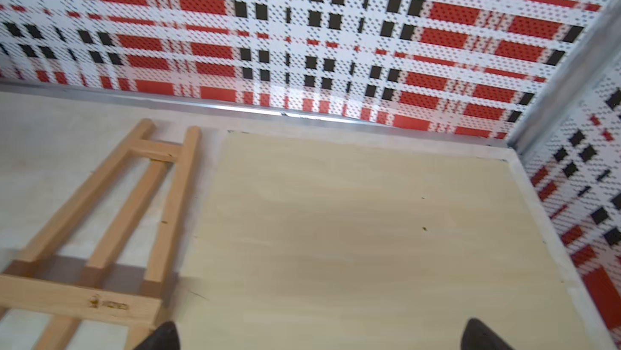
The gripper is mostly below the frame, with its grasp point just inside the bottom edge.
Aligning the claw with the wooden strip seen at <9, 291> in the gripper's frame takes 26.4 cm to the left and 10.3 cm down.
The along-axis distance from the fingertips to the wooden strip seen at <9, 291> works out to 11.4 cm.
